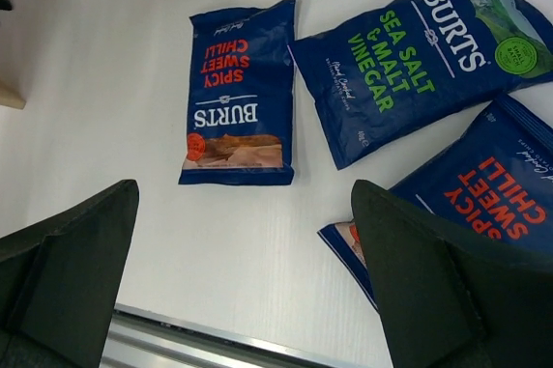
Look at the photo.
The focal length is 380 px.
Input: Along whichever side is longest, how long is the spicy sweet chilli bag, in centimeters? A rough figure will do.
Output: 20
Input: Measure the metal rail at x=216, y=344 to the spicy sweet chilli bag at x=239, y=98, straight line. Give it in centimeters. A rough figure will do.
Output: 25
